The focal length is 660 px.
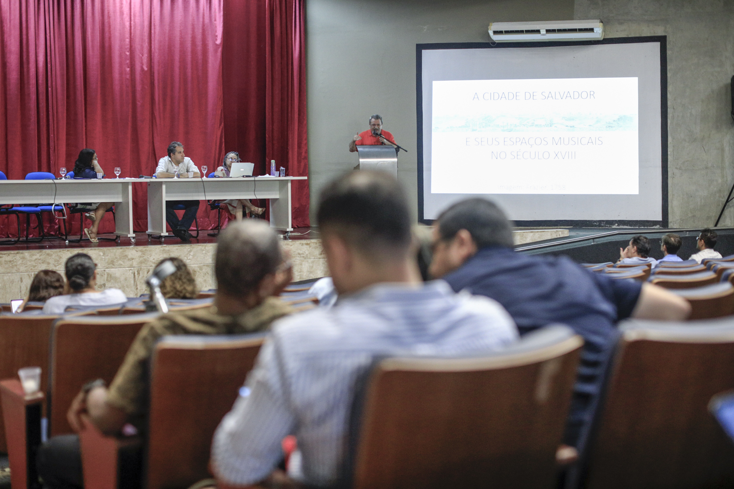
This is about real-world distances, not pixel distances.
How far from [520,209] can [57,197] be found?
19.0 ft

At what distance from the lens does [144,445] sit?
134cm

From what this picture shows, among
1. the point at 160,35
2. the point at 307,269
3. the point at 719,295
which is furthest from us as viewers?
the point at 160,35

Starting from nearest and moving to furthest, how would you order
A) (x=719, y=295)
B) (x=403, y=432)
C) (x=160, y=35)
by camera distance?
(x=403, y=432)
(x=719, y=295)
(x=160, y=35)

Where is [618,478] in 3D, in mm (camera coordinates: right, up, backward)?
(425, -397, -1110)

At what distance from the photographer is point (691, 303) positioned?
5.86 ft

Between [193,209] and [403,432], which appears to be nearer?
[403,432]

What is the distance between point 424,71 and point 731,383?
8389mm

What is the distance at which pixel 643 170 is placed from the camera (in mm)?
8844

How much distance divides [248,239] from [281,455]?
1.48 ft

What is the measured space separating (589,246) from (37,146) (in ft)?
21.7

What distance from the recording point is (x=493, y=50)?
8930 millimetres

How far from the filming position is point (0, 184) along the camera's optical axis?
20.3 feet

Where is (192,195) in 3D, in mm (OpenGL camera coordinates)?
(-1887, 532, -7094)

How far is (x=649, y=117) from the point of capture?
8797mm

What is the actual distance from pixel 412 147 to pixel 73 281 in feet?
22.2

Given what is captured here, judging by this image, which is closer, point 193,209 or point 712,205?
point 193,209

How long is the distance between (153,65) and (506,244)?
794cm

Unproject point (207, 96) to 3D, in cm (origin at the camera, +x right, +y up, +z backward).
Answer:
(-215, 200, -885)

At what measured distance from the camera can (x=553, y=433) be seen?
103 centimetres

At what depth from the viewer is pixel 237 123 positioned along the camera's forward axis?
30.0 ft

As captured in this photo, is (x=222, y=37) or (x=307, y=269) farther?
(x=222, y=37)

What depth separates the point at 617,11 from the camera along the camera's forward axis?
8.80 metres
